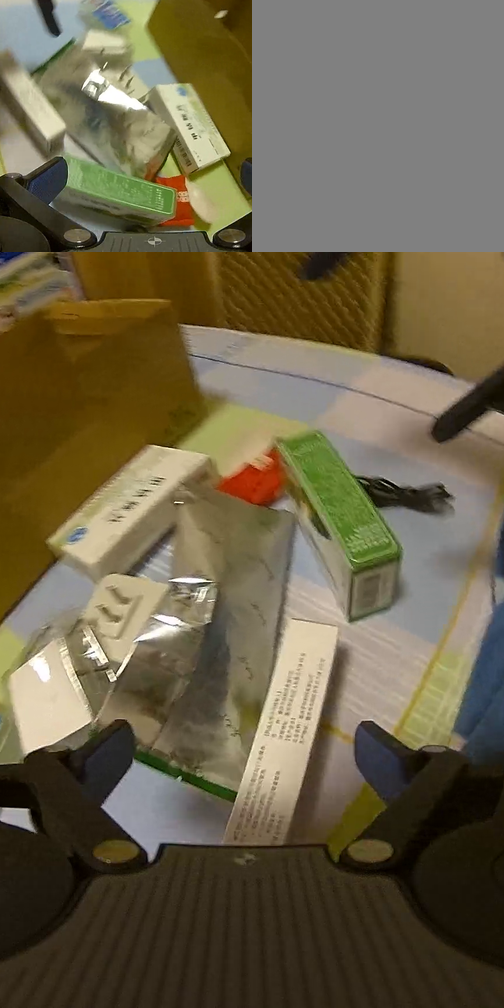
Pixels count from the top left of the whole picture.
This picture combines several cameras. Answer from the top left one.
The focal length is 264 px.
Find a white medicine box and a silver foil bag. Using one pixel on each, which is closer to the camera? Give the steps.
White medicine box: pixel (194, 127), depth ≈ 32.4 cm
Silver foil bag: pixel (119, 120), depth ≈ 26.1 cm
Depths: 26.1 < 32.4
Closer: silver foil bag
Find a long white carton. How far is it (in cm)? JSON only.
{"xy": [27, 102], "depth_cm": 24.6}
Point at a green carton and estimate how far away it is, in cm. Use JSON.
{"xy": [119, 190], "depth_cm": 20.5}
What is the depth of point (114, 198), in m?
0.201
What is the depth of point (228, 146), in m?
0.343
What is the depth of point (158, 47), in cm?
42.9
